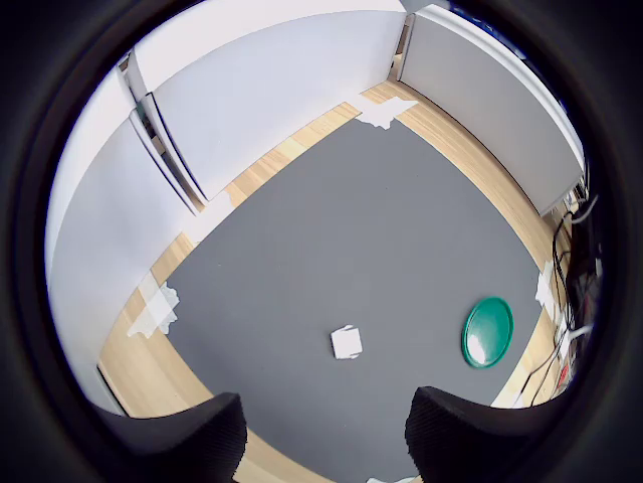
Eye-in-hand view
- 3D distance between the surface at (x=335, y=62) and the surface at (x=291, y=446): 42.4 cm
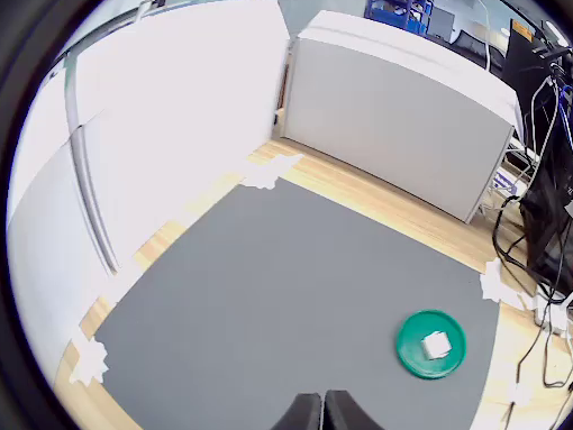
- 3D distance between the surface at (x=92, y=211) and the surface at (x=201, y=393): 19.3 cm
